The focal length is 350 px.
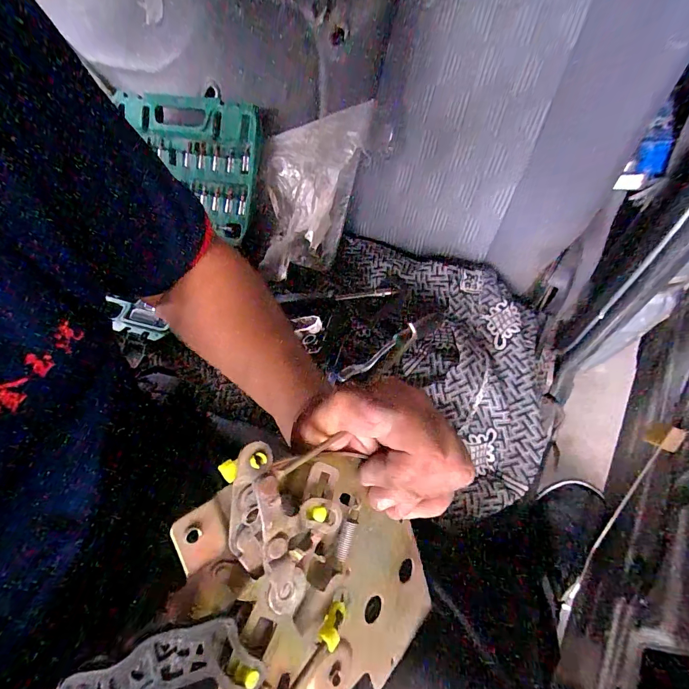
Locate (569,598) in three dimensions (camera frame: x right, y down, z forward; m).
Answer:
(0.322, 0.364, 0.507)

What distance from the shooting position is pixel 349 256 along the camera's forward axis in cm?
51.8

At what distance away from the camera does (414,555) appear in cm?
23.6

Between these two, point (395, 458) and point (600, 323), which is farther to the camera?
point (600, 323)

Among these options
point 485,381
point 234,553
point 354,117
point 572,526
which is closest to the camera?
point 234,553

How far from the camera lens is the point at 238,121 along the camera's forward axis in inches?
20.21

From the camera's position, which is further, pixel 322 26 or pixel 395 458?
pixel 322 26

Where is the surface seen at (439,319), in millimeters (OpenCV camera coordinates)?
(118, -31, 440)

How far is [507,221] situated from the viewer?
1.554ft

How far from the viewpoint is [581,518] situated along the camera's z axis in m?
0.593

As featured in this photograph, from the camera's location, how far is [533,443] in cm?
38.0

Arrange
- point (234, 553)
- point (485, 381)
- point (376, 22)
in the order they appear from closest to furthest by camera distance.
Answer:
1. point (234, 553)
2. point (376, 22)
3. point (485, 381)

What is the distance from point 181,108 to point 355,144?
0.293 metres

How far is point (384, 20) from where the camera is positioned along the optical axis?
28.6 centimetres

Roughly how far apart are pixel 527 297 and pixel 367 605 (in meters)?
0.421

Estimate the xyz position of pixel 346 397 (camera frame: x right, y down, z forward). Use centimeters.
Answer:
(0.1, 2.7, 18.0)

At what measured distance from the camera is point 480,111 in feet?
1.394

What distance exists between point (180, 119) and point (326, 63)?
23.4 centimetres

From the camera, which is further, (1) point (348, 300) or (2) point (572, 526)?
(2) point (572, 526)

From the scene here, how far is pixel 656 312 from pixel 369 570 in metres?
0.654

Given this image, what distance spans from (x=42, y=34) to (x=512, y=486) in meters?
0.487

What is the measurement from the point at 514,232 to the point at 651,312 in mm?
312

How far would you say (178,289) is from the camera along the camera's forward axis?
313 millimetres
